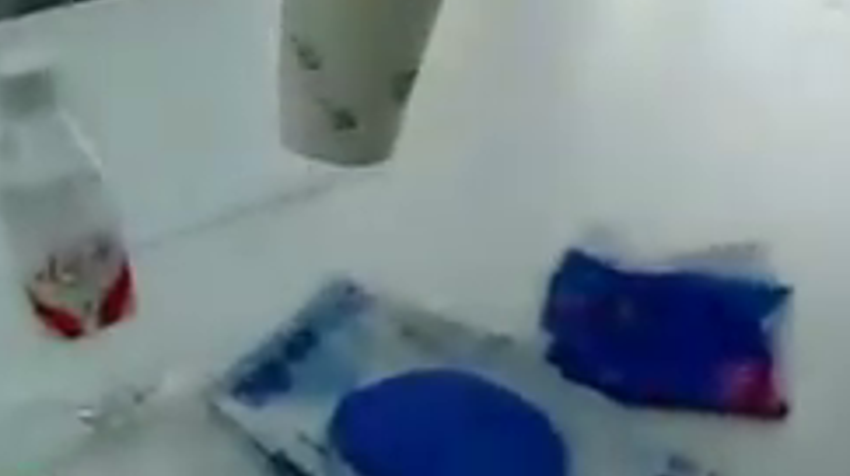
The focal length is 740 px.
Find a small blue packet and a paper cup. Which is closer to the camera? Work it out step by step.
Small blue packet: pixel (676, 334), depth ≈ 36.3 cm
Paper cup: pixel (358, 26), depth ≈ 26.8 cm
Depths: 26.8 < 36.3
Closer: paper cup
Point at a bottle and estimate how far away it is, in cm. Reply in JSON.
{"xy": [54, 201], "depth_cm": 24.0}
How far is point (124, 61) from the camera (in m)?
0.69
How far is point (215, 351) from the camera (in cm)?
35.0
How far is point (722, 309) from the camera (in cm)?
36.8
